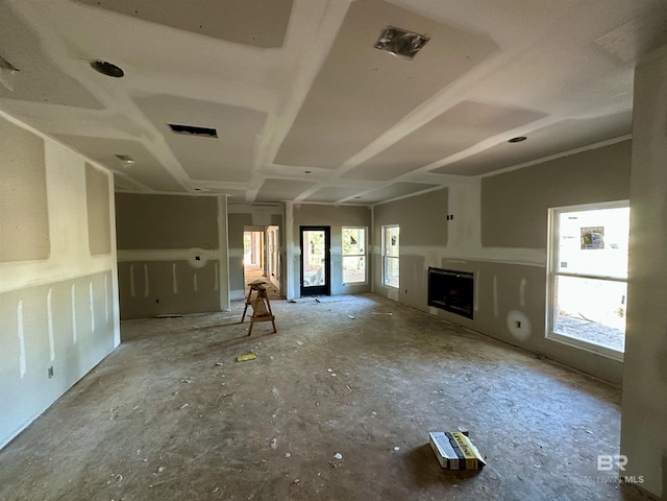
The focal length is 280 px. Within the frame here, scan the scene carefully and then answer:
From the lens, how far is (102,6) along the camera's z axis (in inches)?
45.2

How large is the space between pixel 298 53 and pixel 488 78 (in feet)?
3.78

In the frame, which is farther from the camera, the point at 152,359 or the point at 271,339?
the point at 271,339

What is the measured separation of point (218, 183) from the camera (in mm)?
4723

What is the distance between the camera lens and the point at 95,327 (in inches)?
136

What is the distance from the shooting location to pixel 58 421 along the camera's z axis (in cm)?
233

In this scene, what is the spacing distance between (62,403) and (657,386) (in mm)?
4496

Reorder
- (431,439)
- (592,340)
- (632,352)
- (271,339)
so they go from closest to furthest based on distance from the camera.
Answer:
(632,352)
(431,439)
(592,340)
(271,339)

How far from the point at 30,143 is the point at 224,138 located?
1.56m

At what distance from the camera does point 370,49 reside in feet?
4.72

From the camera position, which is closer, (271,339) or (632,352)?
(632,352)

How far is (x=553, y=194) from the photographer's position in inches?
135

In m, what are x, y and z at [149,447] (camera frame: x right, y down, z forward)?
(-1.33, 1.43, 2.03)

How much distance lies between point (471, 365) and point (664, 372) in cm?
193

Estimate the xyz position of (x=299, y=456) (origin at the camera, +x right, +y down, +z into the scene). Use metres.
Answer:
(-0.23, 1.42, 1.92)

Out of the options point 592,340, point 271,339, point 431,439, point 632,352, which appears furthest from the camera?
point 271,339

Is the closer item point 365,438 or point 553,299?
point 365,438

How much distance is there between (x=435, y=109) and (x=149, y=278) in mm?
5911

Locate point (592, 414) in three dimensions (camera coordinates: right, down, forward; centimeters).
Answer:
(218, 138, 236)

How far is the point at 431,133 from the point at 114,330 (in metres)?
4.83

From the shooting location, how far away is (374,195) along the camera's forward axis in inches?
249

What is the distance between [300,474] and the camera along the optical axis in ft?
5.83

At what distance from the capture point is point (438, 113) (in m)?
2.17
